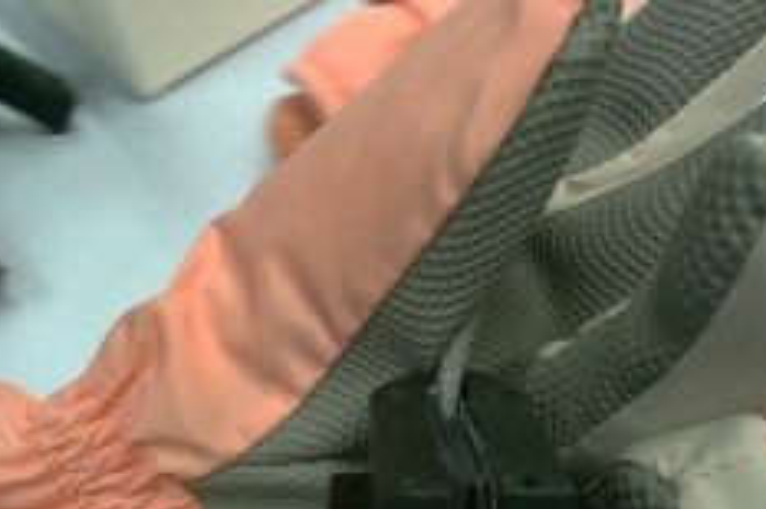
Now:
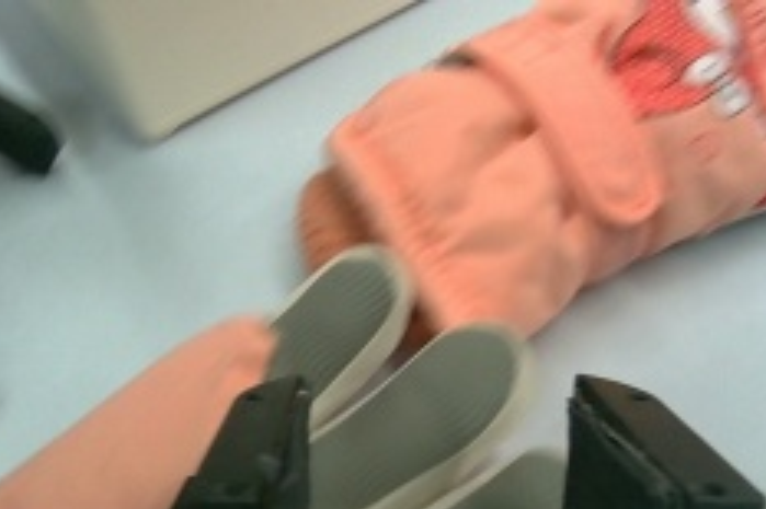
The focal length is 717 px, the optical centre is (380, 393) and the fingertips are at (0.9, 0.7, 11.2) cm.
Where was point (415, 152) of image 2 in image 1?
[350, 62]
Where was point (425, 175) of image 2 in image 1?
[357, 74]
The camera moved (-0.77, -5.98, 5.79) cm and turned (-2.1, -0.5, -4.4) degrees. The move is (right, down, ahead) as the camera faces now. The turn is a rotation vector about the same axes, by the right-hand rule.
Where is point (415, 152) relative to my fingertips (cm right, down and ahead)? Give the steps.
Match in image 1: (350, 62)
Lens distortion: small
Without the rotation = (350, 62) rotated by (2.1, 0.5, 4.4) degrees = (383, 29)
Parallax in y = 29 - 152 = -123 px
Pixels from centre = 29 - 393 = -364 px
Depth = (focal length · move down - pixels from centre · move ahead) / parallax = (717 · (-5.98) - (-364) · 5.79) / (-123) = (-4287.66 - (-2107.56)) / (-123) = -2180.1 / (-123) = 17.7 cm
Right of the camera = (x - centre x) · depth / focal length = (415 - 380) · 17.7 / 717 = 0.9 cm
Down from the camera = (y - centre y) · depth / focal length = (152 - 393) · 17.7 / 717 = -5.9 cm
From the fingertips = (right, down, depth) - fingertips = (0.9, -5.9, 17.7) - (0.9, 0.7, 11.2) = (0.0, -6.6, 6.5) cm
Between the fingers? no
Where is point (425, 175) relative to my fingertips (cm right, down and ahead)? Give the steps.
Match in image 1: (357, 74)
Lens distortion: small
Without the rotation = (357, 74) rotated by (2.1, 0.5, 4.4) degrees = (389, 41)
Parallax in y = 41 - 175 = -134 px
Pixels from centre = 41 - 393 = -352 px
Depth = (focal length · move down - pixels from centre · move ahead) / parallax = (717 · (-5.98) - (-352) · 5.79) / (-134) = (-4287.66 - (-2038.08)) / (-134) = -2249.58 / (-134) = 16.8 cm
Right of the camera = (x - centre x) · depth / focal length = (425 - 380) · 16.8 / 717 = 1.1 cm
Down from the camera = (y - centre y) · depth / focal length = (175 - 393) · 16.8 / 717 = -5.1 cm
From the fingertips = (right, down, depth) - fingertips = (1.1, -5.1, 16.8) - (0.9, 0.7, 11.2) = (0.2, -5.8, 5.6) cm
Between the fingers? no
